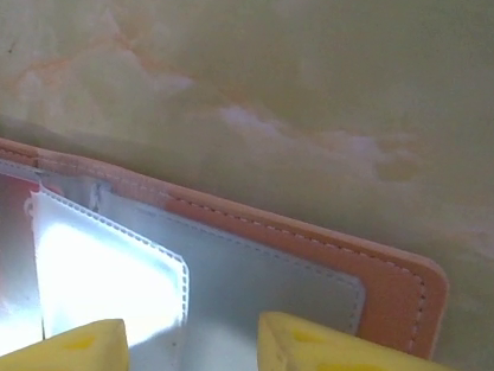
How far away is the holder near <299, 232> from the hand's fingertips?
3.0 centimeters.
